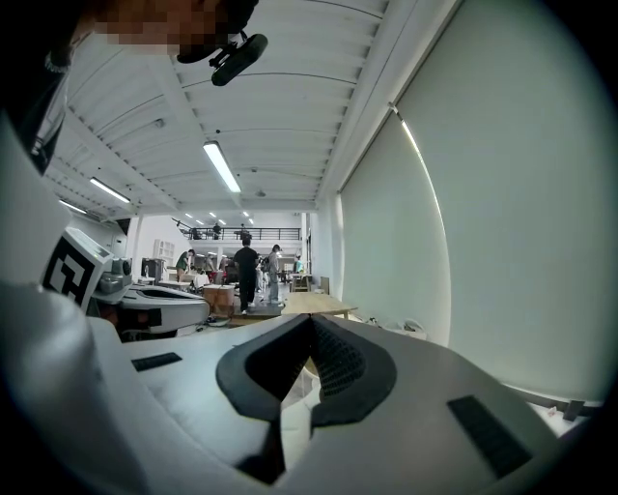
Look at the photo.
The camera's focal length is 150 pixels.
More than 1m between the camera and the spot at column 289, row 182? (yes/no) yes
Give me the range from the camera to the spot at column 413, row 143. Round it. 0.9m
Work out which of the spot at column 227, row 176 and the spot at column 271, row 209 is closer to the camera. the spot at column 227, row 176
